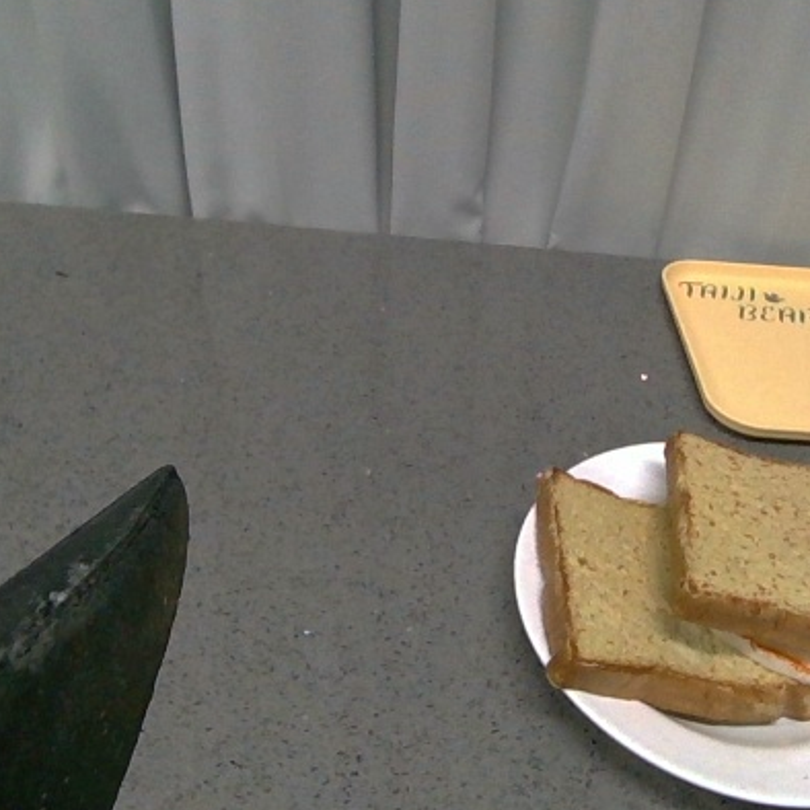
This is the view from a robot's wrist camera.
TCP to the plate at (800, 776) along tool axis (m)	0.11
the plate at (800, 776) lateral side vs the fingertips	right
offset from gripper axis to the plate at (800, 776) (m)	right: 0.13; down: 0.24
